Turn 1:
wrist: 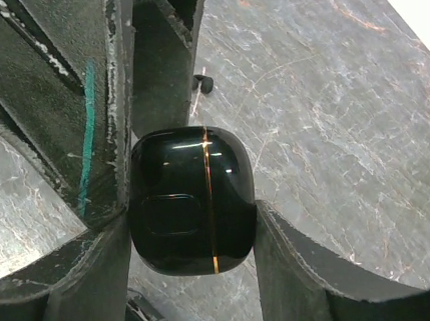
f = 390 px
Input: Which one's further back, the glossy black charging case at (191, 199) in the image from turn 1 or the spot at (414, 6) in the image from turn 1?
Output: Looks like the spot at (414, 6) in the image from turn 1.
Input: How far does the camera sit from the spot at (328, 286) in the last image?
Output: It's roughly 7 cm from the lens.
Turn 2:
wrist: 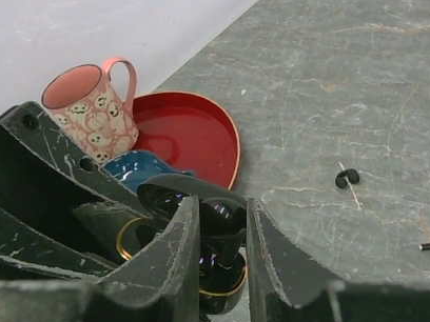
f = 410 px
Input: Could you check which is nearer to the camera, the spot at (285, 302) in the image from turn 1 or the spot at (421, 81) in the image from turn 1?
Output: The spot at (285, 302) in the image from turn 1 is the nearer one.
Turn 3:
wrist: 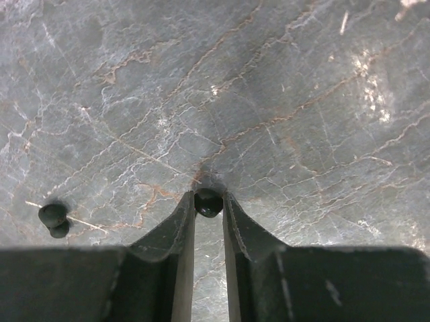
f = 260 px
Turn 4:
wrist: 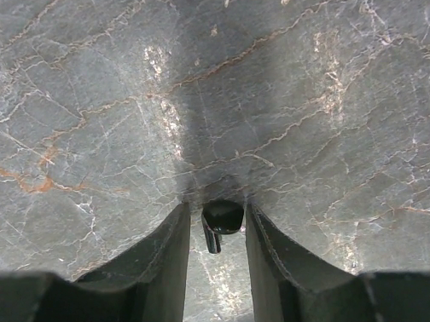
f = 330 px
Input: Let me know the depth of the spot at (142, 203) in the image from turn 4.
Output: Roughly 15 cm.
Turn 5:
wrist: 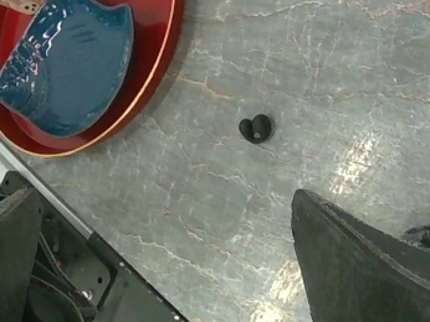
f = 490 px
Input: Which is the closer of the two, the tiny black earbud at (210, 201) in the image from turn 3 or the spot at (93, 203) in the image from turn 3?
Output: Closer: the tiny black earbud at (210, 201) in the image from turn 3
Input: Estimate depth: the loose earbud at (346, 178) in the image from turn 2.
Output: The loose earbud at (346, 178) in the image from turn 2 sits about 46 cm away.
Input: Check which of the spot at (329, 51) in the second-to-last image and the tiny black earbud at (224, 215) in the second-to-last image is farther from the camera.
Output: That would be the tiny black earbud at (224, 215) in the second-to-last image.
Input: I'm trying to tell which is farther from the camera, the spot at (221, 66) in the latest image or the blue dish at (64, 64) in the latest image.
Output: I think the blue dish at (64, 64) in the latest image.
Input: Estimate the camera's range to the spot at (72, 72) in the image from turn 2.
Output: 56 cm, roughly.
